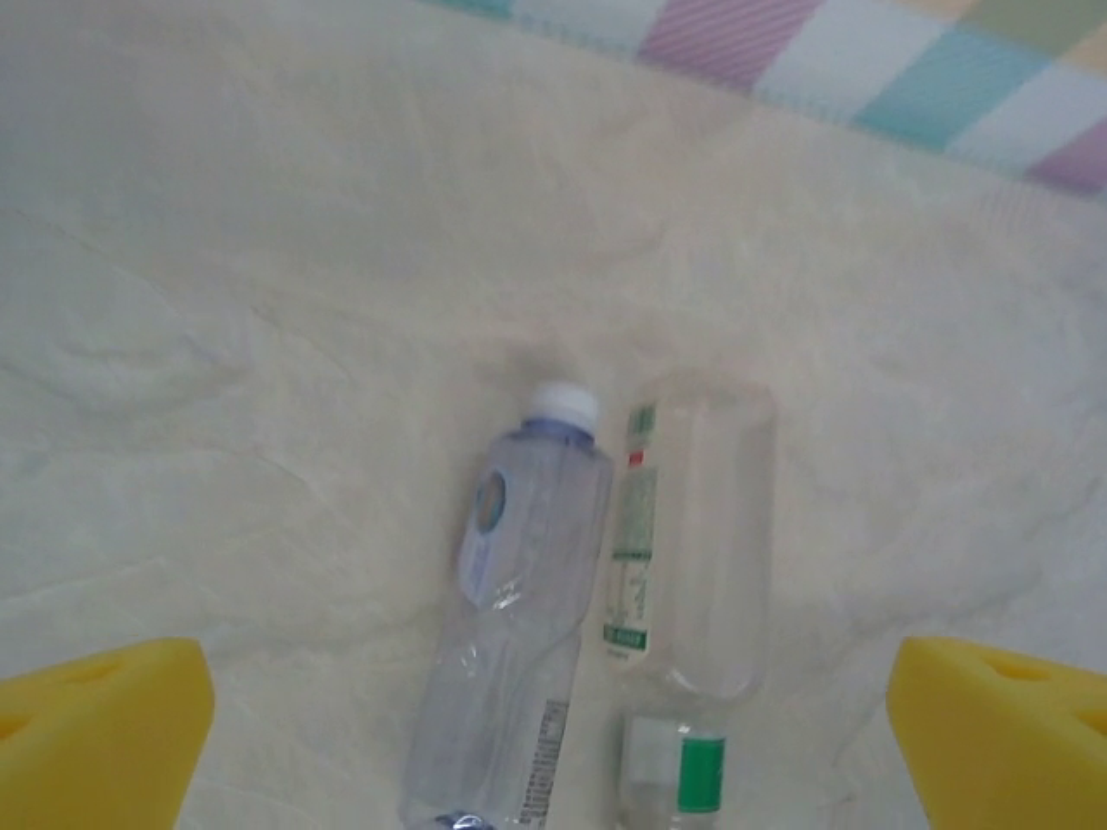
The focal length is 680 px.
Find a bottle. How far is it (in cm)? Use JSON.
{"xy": [481, 761], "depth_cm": 23.3}
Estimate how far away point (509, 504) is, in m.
0.275
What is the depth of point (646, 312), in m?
0.373
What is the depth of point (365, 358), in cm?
31.3
